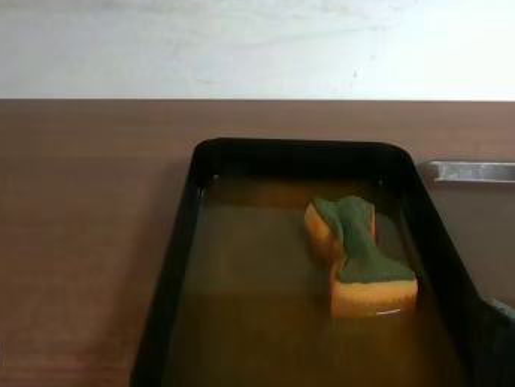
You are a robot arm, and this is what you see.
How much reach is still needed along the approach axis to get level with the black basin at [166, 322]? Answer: The black basin at [166, 322]: 154 mm.
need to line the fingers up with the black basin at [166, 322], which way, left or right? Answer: Should be left.
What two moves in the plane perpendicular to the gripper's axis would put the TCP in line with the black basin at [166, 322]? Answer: You'd move 41 mm to the left and 151 mm down.
